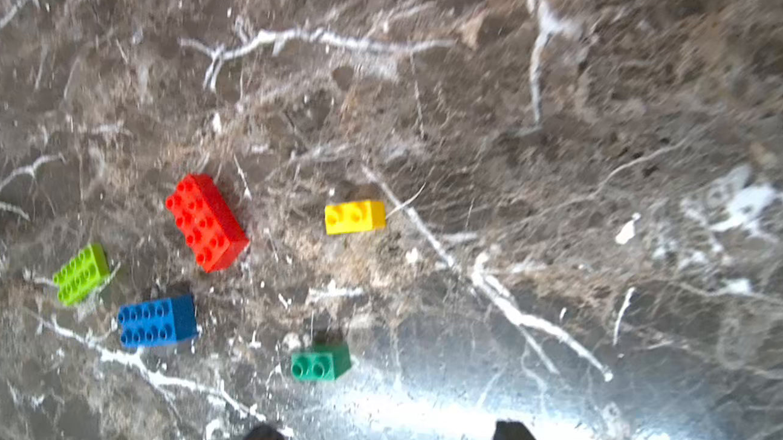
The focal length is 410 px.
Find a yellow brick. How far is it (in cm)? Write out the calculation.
Location: (350, 216)
Edges: (325, 220), (385, 213)
Span in the image = sqrt((385 - 325)^2 + (220 - 213)^2) = 60 px
Real span: about 3.7 cm
Depth = focal length * real span / span in the image = 410 * 3.7 / 60 = 25.3 cm
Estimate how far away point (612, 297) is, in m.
0.20
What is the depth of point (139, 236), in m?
0.36
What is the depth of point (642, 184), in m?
0.20
